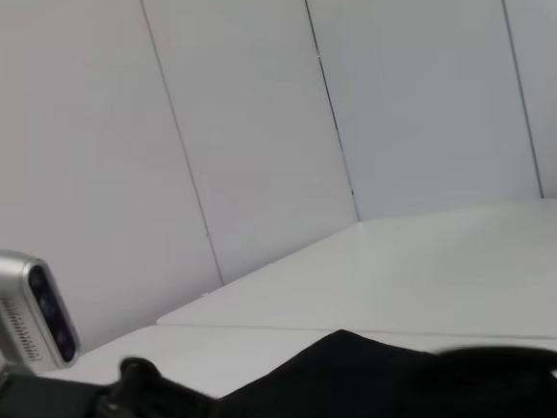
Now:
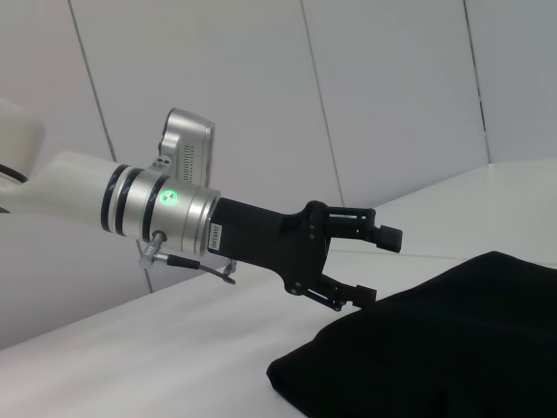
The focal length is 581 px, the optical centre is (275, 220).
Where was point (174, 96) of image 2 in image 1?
[27, 172]
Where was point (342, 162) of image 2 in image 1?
[216, 229]
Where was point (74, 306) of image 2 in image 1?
out of view
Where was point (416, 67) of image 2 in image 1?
[282, 134]
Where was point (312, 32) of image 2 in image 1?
[176, 102]
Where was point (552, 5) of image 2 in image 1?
[400, 75]
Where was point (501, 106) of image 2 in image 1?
[364, 168]
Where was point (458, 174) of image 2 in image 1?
[330, 234]
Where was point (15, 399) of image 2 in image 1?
out of view
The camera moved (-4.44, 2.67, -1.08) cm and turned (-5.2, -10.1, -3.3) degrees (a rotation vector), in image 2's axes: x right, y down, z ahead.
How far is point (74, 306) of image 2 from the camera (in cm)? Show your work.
Same point in image 1: out of view, so can't triangulate
Depth by eye ~ 83.8 cm
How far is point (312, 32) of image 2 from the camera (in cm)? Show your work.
Same point in image 1: (176, 102)
Lens distortion: small
Without the rotation = (176, 102) rotated by (5.2, 10.1, 3.3) degrees = (287, 45)
Disparity in x = 287 - 312 = -25 px
Pixels from centre = 287 - 275 = 12 px
Depth = (focal length * move right - pixels from centre * move ahead) / disparity = (581 * (-4.44) - 12 * (-1.08)) / (-25) = (-2579.64 - (-12.96)) / (-25) = -2566.68 / (-25) = 102.7 cm
